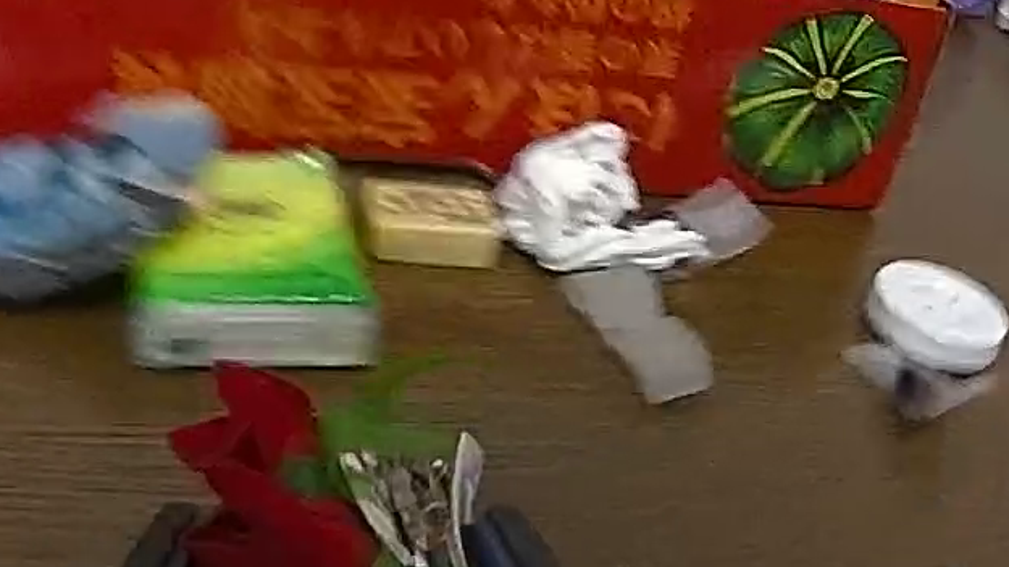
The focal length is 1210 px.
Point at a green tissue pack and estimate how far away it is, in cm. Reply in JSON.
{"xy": [247, 268], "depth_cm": 25.4}
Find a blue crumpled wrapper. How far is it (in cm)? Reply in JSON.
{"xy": [63, 207], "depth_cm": 25.4}
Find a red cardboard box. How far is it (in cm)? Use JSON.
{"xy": [352, 58], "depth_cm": 31.1}
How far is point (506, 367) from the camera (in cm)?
26.9
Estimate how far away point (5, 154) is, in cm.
26.8
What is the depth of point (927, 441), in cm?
26.2
